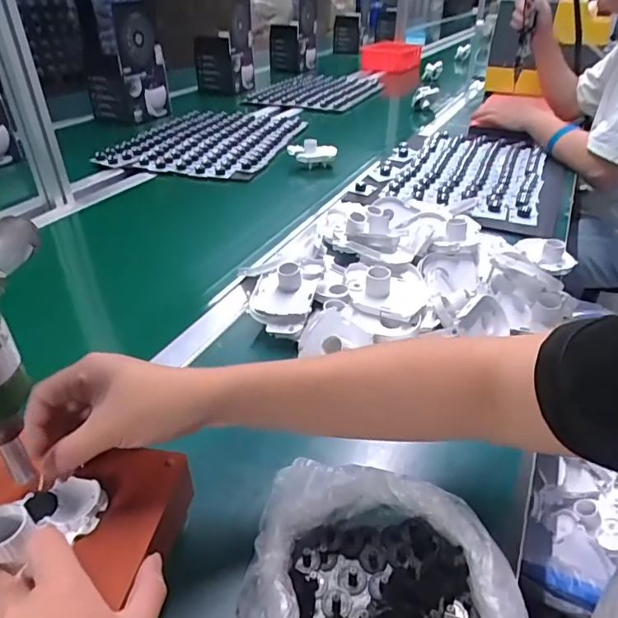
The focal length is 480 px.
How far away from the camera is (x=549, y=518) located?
0.609m

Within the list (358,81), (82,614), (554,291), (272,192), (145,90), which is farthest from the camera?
(358,81)

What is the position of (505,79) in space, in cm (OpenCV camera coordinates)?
(55.5, -64.8, 136.6)

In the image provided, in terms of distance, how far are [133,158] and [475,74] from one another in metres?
1.116

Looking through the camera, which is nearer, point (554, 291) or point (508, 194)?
point (554, 291)

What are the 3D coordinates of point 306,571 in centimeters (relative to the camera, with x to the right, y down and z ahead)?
(-0.2, 18.6, 34.2)

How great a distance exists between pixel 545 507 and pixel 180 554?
0.475 meters

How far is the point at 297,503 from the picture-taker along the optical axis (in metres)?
0.357

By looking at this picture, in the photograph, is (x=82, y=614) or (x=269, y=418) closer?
(x=82, y=614)

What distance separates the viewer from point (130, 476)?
0.322 meters

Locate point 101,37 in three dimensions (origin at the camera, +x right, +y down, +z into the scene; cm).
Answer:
(-48.1, -63.1, 112.4)

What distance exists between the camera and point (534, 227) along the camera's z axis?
781 mm

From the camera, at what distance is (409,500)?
1.217 ft

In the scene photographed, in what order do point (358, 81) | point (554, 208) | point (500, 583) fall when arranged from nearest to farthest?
point (500, 583) → point (554, 208) → point (358, 81)

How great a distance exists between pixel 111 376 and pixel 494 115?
1.113m

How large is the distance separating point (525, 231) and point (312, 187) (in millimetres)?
425

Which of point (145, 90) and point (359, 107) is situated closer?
point (145, 90)

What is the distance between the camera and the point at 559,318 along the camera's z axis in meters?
0.550

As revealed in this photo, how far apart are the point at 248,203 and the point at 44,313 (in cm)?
43.5

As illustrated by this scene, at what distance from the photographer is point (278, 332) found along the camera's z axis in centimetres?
53.6

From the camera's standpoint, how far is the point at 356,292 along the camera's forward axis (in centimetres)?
54.3

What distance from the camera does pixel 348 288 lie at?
558 mm

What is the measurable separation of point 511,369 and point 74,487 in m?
0.296
